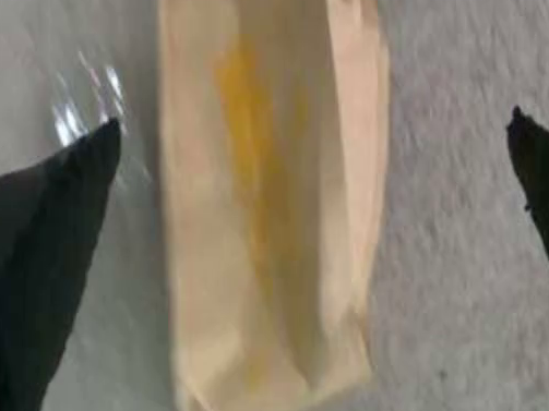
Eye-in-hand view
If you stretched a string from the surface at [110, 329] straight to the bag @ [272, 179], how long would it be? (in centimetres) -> They're about 10.2 cm apart.
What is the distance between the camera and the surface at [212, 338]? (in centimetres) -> It's 19.5 cm away.
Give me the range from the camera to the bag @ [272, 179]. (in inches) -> The depth is 8.0 in.
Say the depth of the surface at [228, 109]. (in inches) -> I'd estimate 8.2 in.
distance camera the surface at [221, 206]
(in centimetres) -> Its depth is about 20.1 cm.
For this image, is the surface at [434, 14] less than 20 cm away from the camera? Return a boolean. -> False
